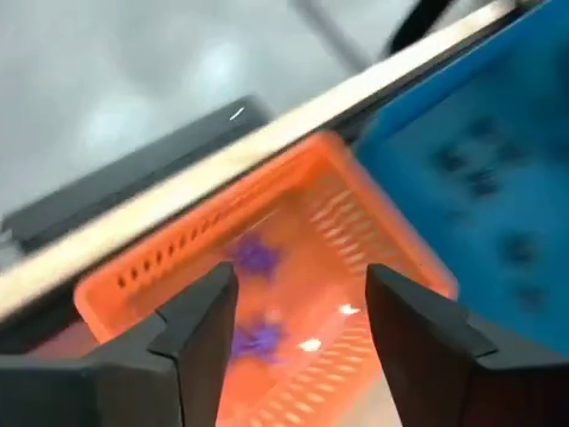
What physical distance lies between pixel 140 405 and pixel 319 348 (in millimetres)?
190

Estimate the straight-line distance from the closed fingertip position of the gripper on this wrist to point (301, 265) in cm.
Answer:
13.1

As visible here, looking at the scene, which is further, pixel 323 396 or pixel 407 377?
pixel 323 396

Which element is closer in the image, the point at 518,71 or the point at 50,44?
the point at 518,71

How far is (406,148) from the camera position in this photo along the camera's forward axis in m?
0.293

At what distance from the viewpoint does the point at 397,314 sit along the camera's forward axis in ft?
0.272

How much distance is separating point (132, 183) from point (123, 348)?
0.613 m

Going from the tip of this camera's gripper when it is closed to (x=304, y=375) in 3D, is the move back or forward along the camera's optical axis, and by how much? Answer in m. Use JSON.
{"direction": "forward", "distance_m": 0.098}

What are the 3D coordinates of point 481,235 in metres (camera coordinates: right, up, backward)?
(0.144, -0.016, -0.285)

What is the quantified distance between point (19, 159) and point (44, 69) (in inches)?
11.22

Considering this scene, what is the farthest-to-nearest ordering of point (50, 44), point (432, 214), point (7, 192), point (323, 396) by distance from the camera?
point (50, 44) > point (7, 192) > point (432, 214) > point (323, 396)

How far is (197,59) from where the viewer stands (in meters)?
1.189

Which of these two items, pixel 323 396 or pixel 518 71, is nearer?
pixel 323 396

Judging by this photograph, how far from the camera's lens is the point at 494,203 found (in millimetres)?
298

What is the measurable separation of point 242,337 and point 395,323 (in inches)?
5.81

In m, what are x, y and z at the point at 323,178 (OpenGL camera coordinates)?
(0.023, 0.021, -0.232)

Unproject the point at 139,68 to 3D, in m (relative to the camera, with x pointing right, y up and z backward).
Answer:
(-0.436, 0.436, -1.134)

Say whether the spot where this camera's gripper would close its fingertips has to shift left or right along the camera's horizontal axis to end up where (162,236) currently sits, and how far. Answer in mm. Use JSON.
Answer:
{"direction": "left", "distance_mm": 62}

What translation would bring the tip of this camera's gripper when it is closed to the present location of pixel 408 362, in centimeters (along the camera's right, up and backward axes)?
(1.9, -1.1, 3.0)

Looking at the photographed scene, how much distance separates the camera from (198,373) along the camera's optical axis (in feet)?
0.218

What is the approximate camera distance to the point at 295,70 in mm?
1257

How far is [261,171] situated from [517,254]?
0.210 m

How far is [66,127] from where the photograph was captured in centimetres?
102.6

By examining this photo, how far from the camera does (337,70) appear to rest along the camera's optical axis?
129.2 cm

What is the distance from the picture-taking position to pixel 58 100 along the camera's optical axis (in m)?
1.046

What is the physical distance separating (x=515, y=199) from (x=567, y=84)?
137 millimetres

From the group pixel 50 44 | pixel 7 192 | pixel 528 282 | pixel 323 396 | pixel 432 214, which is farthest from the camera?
pixel 50 44
